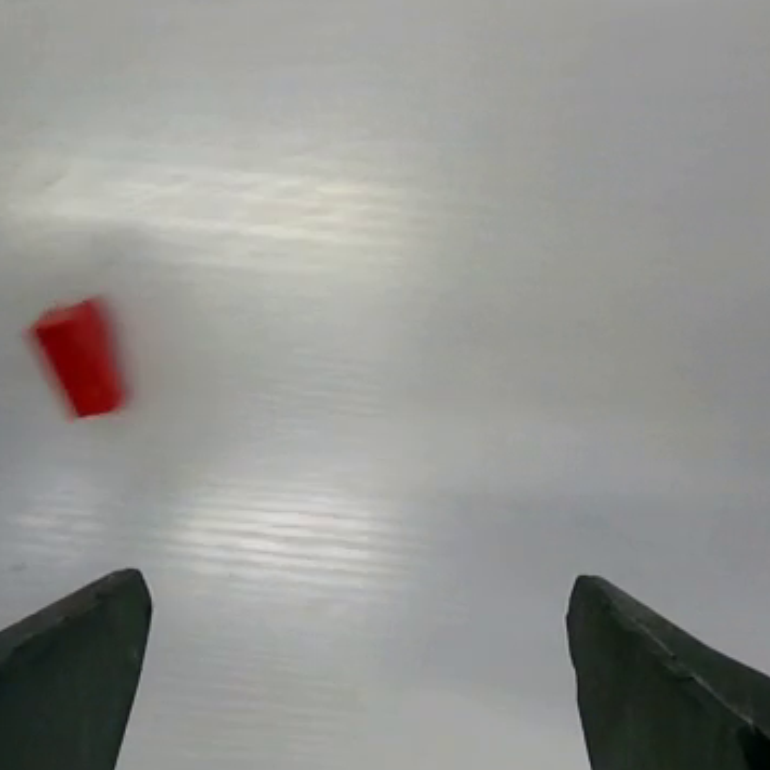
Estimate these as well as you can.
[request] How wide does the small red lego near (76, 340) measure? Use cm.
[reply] 2.1 centimeters.
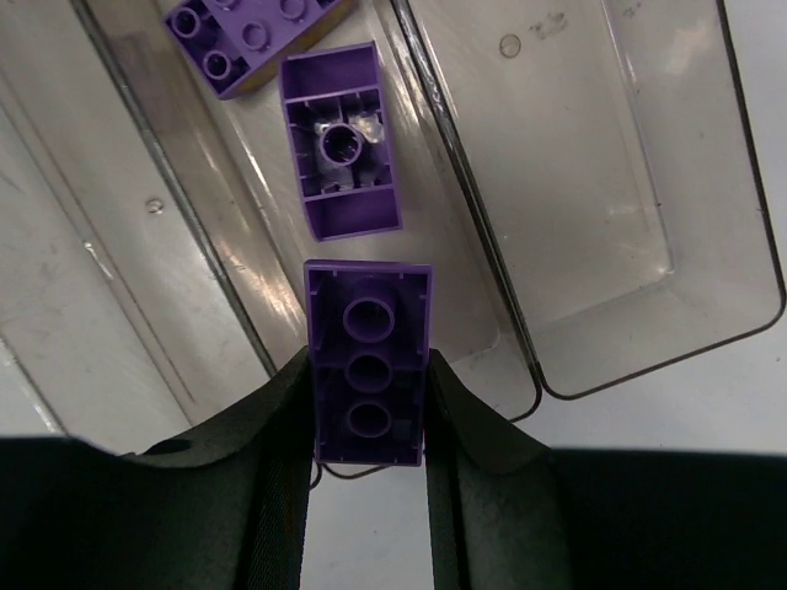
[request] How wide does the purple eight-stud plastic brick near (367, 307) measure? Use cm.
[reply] 3.0 centimeters.
